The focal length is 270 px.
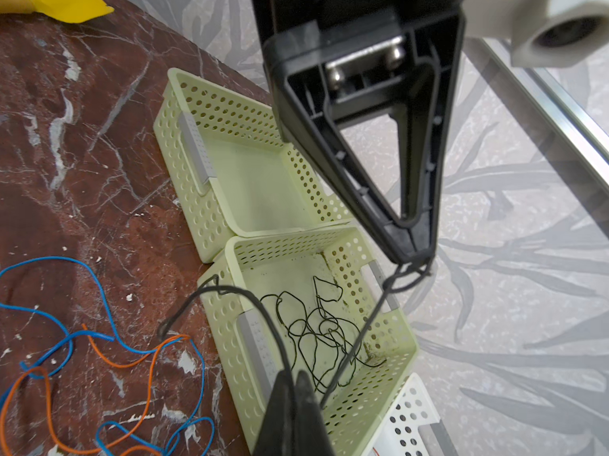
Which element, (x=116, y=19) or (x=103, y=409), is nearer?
(x=103, y=409)

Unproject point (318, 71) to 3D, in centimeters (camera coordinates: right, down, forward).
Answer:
(0.4, -4.9, 8.9)

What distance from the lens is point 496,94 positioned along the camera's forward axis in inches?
18.53

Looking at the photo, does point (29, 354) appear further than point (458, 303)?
No

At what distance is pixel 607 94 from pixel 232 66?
2.212 ft

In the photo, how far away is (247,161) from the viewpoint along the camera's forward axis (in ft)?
1.51

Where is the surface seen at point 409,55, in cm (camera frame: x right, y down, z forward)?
(3.5, -5.4, 9.2)

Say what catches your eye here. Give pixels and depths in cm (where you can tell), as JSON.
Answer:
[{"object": "green basket", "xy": [388, 360], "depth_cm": 41.8}, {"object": "marble table", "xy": [41, 156], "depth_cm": 23.6}, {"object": "dark cable", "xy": [369, 323]}]

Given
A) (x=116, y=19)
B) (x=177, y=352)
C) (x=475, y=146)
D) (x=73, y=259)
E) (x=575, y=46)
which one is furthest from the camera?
(x=475, y=146)

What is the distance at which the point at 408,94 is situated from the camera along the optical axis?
0.10m

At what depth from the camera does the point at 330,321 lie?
1.392 feet

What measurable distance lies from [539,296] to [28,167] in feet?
2.09

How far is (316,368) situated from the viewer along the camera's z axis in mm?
360

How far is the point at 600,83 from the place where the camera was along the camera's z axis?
396 mm

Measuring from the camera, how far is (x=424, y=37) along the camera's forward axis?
0.09 meters

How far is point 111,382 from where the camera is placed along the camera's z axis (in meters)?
0.20

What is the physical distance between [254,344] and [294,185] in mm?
362

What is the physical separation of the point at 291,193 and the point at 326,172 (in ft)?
1.36
